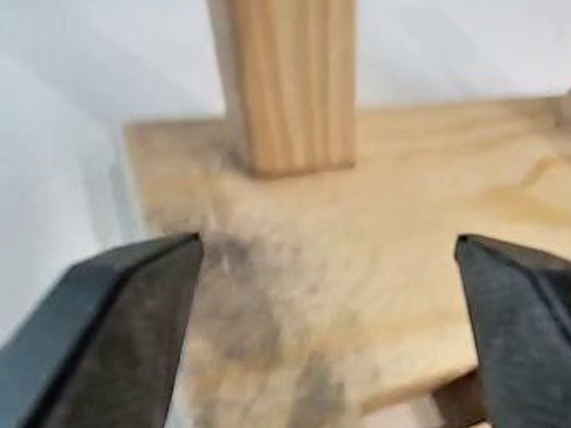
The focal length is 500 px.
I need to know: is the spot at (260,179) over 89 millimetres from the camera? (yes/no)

Yes.

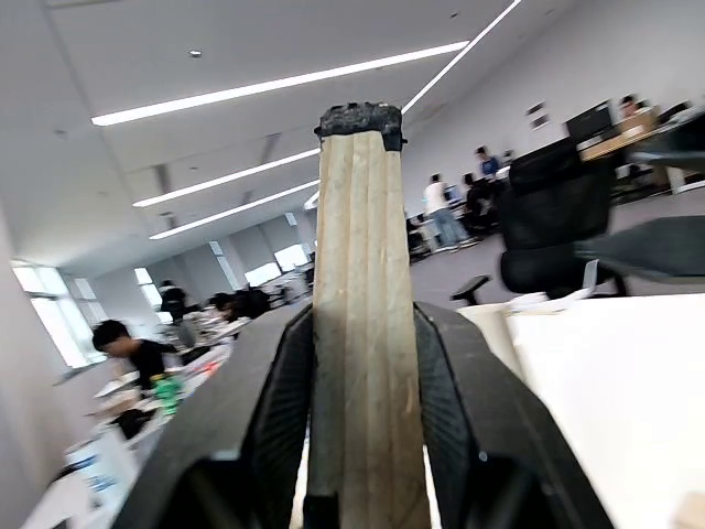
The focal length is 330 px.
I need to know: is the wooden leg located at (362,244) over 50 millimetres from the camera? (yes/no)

Yes.

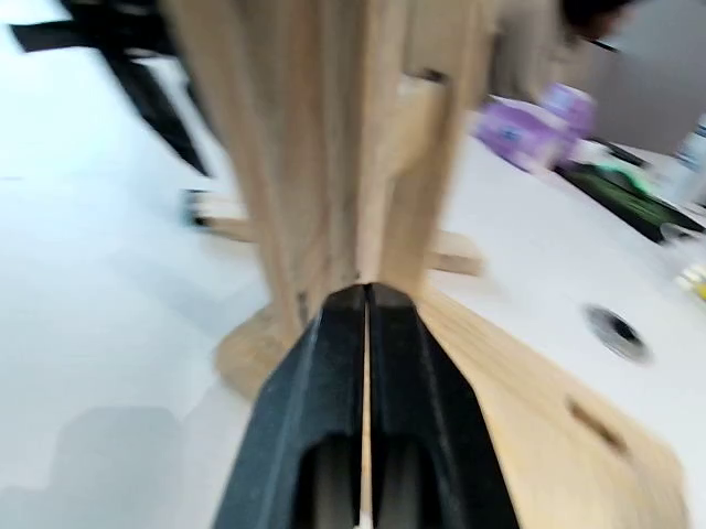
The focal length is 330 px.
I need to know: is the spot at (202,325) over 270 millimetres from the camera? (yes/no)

No.

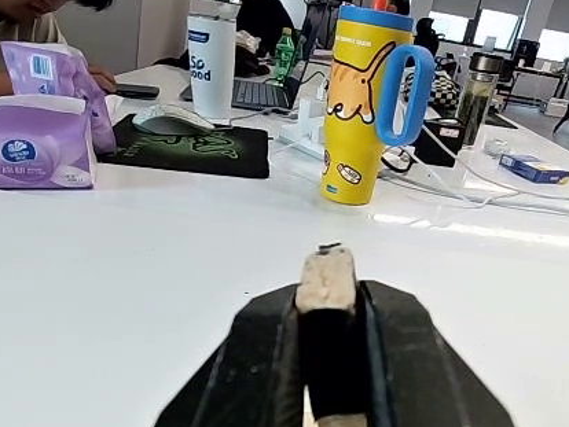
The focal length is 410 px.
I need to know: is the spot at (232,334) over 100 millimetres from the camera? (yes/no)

No.

